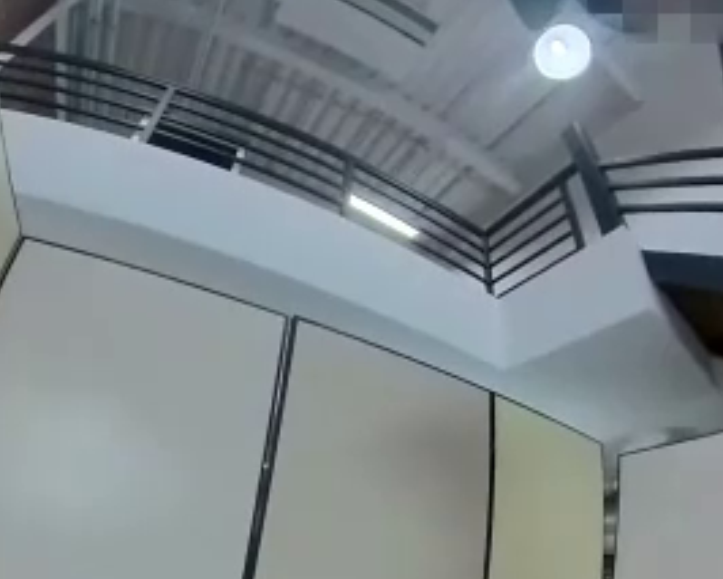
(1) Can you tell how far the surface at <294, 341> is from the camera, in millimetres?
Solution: 1282
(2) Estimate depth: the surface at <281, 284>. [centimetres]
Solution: 217.8
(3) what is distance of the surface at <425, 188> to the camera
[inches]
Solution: 231.7
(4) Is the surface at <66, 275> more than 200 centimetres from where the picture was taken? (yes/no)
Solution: no
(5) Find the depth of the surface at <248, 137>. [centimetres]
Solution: 308.6
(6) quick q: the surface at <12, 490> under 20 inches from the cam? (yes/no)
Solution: no
